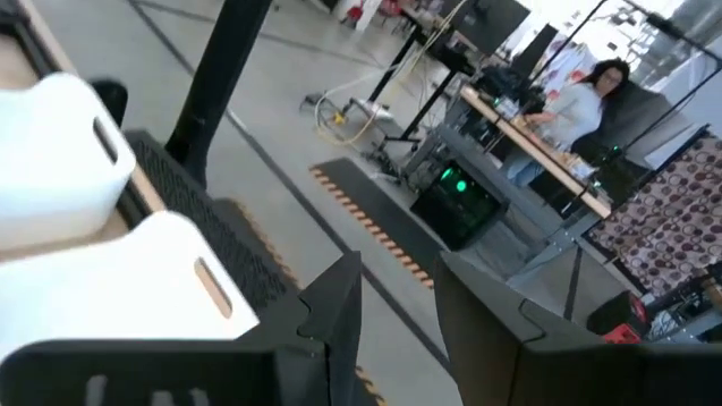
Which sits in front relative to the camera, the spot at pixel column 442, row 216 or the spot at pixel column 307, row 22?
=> spot at pixel column 442, row 216
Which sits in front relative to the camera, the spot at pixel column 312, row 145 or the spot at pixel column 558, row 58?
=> spot at pixel column 312, row 145
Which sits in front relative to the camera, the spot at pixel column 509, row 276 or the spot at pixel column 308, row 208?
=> spot at pixel column 308, row 208
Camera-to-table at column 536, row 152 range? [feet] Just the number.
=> 7.7
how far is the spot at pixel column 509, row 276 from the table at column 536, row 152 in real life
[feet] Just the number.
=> 3.0
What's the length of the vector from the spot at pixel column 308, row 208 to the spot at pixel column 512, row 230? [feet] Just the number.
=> 5.1
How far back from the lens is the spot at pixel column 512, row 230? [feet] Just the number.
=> 8.8
